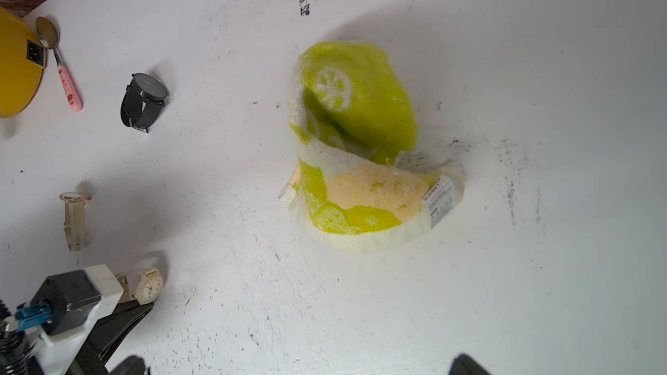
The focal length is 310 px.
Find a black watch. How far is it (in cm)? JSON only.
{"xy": [146, 94], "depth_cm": 36.3}
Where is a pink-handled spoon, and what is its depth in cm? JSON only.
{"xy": [46, 29], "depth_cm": 47.9}
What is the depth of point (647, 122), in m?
0.229
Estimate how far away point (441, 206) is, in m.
0.227
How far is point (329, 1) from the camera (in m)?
0.330
